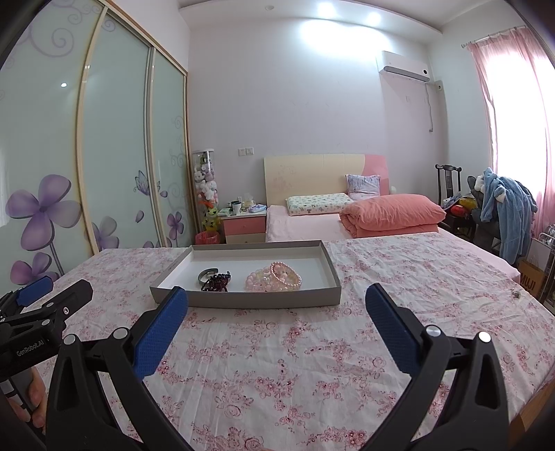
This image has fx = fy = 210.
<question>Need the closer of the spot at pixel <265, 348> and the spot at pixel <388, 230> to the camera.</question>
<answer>spot at pixel <265, 348></answer>
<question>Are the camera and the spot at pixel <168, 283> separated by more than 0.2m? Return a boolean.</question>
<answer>True</answer>
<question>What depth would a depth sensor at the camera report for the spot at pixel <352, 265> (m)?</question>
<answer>0.43</answer>
